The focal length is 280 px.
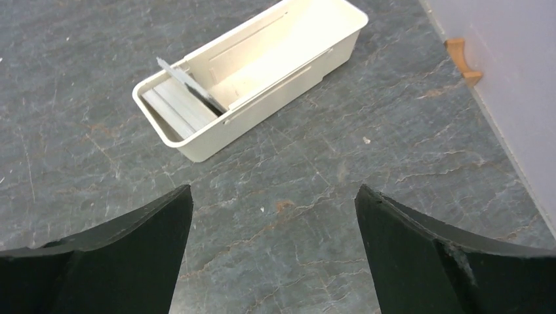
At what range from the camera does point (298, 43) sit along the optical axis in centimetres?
39.3

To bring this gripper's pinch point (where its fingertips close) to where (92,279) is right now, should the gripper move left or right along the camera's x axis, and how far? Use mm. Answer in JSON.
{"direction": "left", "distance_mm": 43}

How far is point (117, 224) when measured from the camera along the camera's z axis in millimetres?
91

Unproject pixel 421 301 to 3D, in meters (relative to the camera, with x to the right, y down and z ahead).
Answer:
(0.042, 0.042, 0.083)

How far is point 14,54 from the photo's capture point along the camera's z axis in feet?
1.375

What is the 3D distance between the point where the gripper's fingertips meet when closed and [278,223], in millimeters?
152

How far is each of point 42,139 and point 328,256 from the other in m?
0.371

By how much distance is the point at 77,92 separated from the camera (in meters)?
0.381

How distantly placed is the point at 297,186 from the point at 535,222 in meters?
0.241

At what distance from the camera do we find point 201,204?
305 millimetres

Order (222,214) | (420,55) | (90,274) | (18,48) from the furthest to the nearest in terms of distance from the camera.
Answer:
(18,48) > (420,55) > (222,214) > (90,274)

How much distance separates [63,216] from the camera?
30.6 centimetres

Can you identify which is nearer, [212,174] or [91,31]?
[212,174]

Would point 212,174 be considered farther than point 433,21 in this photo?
No

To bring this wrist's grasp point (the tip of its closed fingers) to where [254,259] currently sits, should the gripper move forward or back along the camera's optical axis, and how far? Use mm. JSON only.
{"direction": "forward", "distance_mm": 129}

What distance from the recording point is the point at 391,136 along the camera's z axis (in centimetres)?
33.2

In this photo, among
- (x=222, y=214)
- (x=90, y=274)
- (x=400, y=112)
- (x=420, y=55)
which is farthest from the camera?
(x=420, y=55)

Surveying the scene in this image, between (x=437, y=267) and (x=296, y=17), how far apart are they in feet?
1.226

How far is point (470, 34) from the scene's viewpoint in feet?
1.252

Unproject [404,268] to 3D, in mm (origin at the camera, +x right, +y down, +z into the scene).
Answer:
(42, 37, 93)

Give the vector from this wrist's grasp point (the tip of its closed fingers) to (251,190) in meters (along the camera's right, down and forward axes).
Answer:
(-0.026, 0.019, 0.160)

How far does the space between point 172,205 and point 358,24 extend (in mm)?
318

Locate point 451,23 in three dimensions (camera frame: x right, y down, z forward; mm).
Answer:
(257, -198, 413)

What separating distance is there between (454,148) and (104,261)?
0.354 metres

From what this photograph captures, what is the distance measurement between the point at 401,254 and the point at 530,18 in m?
0.357

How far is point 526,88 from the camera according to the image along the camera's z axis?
31.2cm

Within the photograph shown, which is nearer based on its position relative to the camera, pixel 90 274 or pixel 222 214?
pixel 90 274
